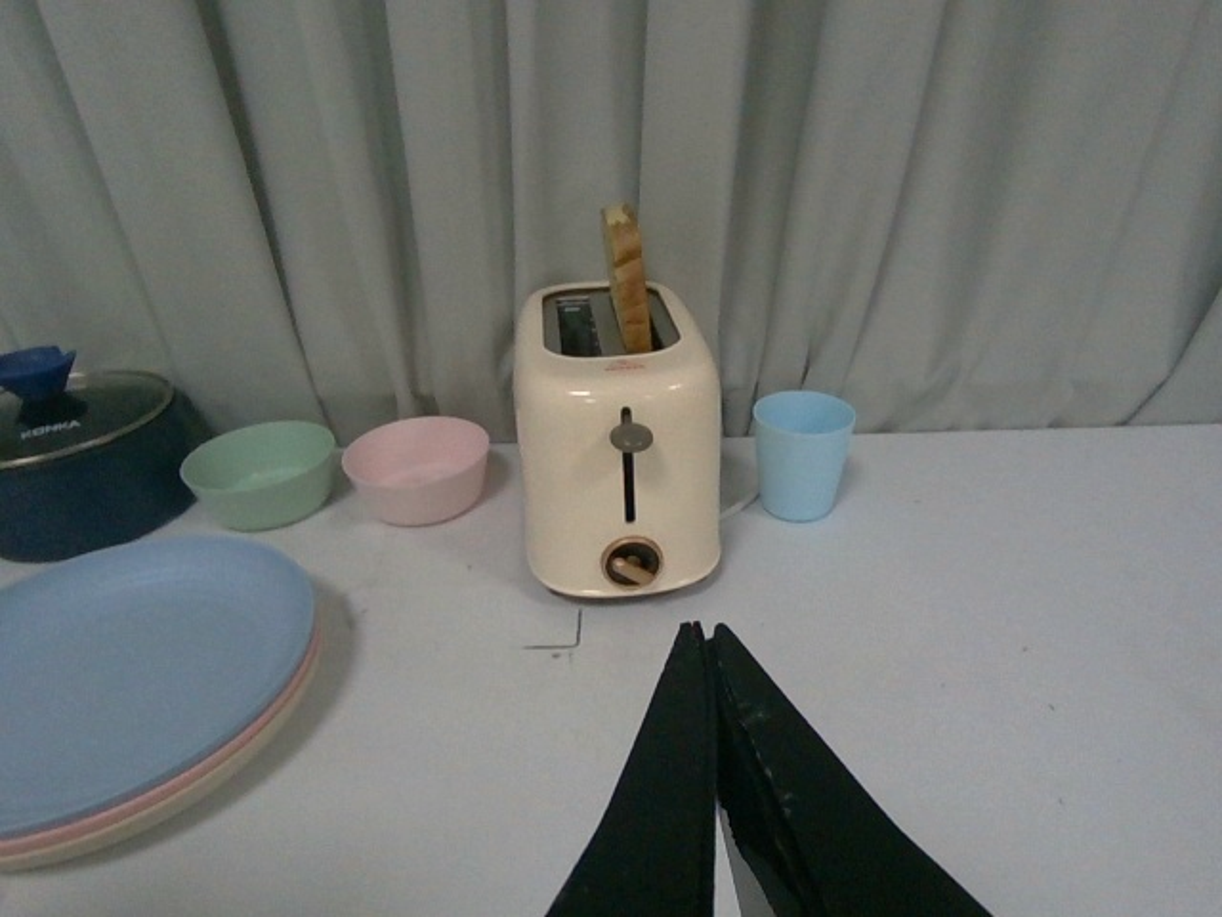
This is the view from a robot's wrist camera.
Input: Distance of the toaster seen at (617, 425) relative to the blue plate seen at (146, 650), in centimeters?
Output: 33.1
Input: How long is the toaster at its longest point, in centimeters?
Output: 19.5
Input: how wide the toaster is, in centimeters?
Output: 12.3
Input: How far does the blue plate lie from the point of view of this shot, in centimeters?
Output: 47.6
